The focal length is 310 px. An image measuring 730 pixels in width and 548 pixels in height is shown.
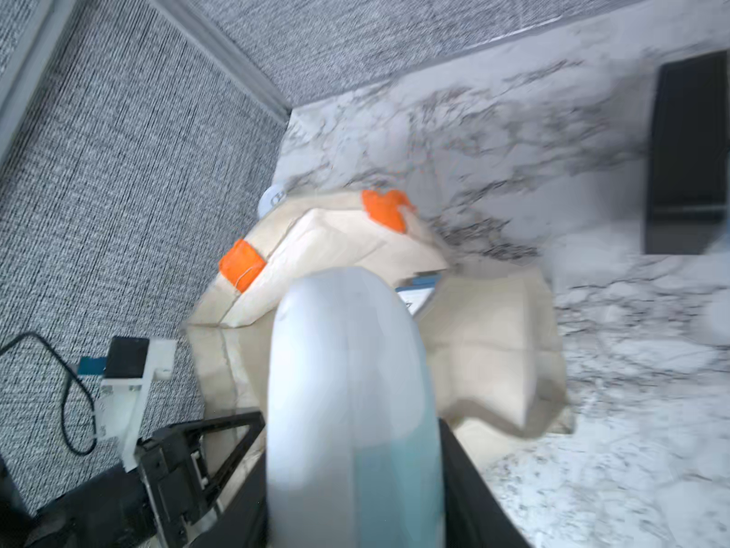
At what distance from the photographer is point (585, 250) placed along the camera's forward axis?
354 millimetres

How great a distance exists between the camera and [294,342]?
7.5 cm

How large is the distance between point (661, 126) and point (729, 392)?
0.224 m

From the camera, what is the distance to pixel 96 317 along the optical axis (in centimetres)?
52.2

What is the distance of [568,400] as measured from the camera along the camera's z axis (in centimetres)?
32.8

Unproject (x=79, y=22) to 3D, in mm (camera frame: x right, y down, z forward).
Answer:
(-450, -370, 472)

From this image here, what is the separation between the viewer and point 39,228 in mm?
463

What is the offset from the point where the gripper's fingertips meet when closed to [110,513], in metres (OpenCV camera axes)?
(-0.170, 0.100, 0.111)

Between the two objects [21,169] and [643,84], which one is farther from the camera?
[21,169]

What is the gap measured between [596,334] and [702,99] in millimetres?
212

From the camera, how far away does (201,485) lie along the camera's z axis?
0.235m

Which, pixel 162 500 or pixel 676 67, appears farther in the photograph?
pixel 676 67

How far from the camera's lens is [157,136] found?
56.1 cm

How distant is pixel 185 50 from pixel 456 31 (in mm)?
506

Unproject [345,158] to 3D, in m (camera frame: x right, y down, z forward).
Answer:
(-0.040, -0.220, 0.618)

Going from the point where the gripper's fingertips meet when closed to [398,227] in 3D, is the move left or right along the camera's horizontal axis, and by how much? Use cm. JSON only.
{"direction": "right", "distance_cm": 2.8}

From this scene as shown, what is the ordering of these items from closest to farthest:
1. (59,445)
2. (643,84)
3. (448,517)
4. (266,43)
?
(448,517) < (643,84) < (59,445) < (266,43)

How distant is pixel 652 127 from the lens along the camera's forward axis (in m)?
0.264

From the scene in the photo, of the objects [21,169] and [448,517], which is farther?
[21,169]

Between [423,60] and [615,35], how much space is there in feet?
0.927

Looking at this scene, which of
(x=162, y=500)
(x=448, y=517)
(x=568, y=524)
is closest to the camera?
(x=448, y=517)

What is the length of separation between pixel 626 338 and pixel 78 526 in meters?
0.474

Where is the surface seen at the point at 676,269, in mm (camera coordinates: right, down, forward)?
(315, -5, 308)

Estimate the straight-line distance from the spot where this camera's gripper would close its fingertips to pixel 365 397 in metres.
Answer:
0.037

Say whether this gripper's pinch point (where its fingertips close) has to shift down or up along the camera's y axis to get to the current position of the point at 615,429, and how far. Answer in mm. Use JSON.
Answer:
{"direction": "down", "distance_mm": 93}

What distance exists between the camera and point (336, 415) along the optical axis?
6.6 cm

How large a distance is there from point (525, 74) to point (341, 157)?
341 mm
